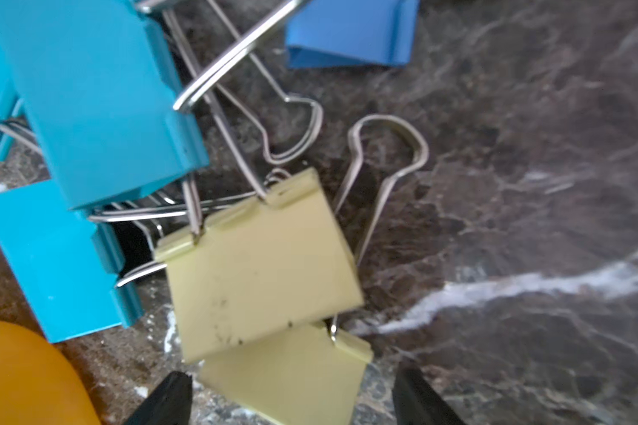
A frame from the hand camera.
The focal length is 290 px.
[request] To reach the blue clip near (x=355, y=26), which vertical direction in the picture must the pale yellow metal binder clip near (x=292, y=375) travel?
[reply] Up.
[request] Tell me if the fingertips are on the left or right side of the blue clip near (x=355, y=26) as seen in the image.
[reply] Left.
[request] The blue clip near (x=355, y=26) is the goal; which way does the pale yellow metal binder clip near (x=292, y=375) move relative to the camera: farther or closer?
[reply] Closer.
